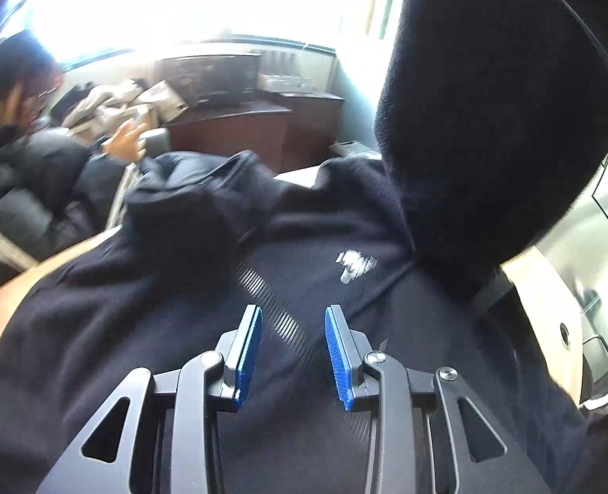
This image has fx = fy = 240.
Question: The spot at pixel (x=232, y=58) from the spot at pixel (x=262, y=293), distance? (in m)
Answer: ~1.196 metres

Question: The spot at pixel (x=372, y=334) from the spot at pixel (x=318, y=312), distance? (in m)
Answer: ~0.043 metres

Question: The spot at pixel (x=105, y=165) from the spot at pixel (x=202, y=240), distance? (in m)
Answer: ~0.316 metres

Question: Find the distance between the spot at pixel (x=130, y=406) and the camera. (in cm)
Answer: ~4.4 centimetres

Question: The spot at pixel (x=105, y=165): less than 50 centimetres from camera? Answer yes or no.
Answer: Yes

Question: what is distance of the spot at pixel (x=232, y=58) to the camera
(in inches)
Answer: ~34.2 inches

